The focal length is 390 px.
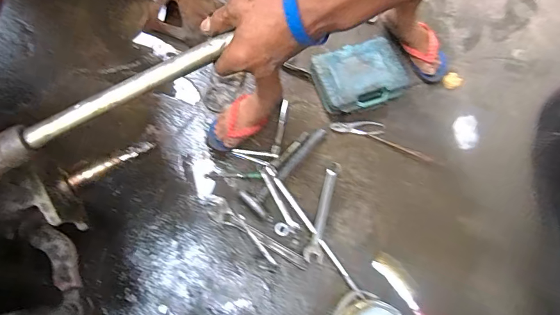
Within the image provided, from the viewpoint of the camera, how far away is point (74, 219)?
0.542 metres

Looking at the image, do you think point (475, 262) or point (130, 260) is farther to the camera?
point (475, 262)

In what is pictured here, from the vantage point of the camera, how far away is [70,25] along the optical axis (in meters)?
1.039

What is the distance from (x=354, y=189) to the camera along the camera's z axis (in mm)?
1078

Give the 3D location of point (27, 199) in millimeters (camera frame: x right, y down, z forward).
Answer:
(-322, 54, 458)

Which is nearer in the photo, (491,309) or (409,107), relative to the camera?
(491,309)

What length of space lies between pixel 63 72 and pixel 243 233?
671 mm

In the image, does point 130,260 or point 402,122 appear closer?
point 130,260

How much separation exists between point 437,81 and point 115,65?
3.081 ft

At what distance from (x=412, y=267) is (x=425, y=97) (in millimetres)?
489

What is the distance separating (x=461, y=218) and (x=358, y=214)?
0.251m

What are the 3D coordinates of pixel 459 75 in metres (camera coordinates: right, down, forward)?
(0.516, -0.241, 1.185)

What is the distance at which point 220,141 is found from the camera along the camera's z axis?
1.026m

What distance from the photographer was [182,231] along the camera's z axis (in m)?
0.956

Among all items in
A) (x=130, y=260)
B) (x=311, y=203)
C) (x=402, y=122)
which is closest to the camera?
(x=130, y=260)

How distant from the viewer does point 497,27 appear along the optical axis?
1.250 metres

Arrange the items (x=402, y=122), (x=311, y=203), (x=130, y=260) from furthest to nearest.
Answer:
(x=402, y=122)
(x=311, y=203)
(x=130, y=260)

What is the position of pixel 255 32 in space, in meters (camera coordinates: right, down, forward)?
(-0.022, -0.110, 0.336)

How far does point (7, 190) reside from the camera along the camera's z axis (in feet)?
1.441

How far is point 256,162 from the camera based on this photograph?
101.9 centimetres

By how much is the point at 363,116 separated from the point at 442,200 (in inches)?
12.46

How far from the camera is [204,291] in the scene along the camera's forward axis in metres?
0.928

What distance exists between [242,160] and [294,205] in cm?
17.8
